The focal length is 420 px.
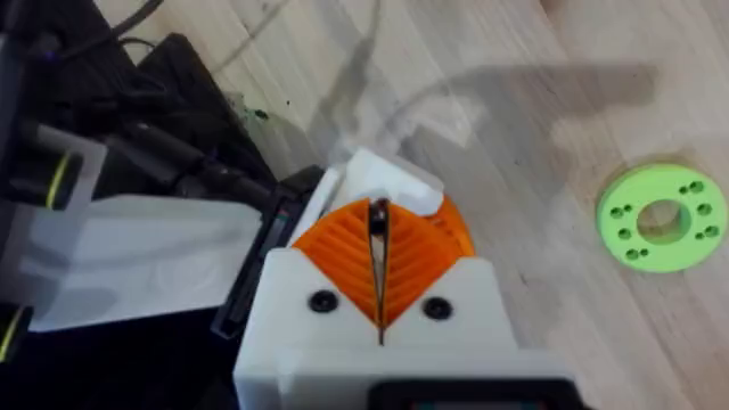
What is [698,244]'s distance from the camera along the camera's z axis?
1.080 ft

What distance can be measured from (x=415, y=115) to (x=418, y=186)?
0.180m

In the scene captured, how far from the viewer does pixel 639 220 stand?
35.2 centimetres

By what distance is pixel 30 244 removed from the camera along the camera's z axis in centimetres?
14.7

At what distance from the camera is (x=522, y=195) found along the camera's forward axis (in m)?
0.374

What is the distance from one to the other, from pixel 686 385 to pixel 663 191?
192 millimetres

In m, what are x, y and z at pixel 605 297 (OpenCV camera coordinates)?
(0.214, 0.090, 0.377)

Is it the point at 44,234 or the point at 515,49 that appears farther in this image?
the point at 515,49

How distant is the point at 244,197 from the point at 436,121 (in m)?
0.204

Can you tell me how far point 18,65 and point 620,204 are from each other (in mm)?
375

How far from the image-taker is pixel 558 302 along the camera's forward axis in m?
0.389

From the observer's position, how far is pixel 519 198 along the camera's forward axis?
1.229 feet

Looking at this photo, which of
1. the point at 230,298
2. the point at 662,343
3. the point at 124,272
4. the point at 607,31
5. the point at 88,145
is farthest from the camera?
the point at 662,343

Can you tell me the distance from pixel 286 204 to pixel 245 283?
2.06 inches

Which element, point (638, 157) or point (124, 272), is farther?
point (638, 157)

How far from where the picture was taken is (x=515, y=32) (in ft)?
1.126

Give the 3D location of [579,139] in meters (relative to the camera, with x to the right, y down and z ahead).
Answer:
(0.177, -0.050, 0.351)

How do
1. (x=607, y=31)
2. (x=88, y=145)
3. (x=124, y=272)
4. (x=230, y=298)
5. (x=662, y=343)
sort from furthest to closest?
(x=662, y=343) > (x=607, y=31) > (x=230, y=298) > (x=124, y=272) > (x=88, y=145)

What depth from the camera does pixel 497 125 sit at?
365 millimetres

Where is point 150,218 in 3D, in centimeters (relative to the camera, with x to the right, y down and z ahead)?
(-9.4, 0.8, 18.0)

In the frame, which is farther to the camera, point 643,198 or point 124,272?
point 643,198

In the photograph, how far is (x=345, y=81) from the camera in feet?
1.274

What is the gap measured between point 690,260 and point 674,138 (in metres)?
0.099
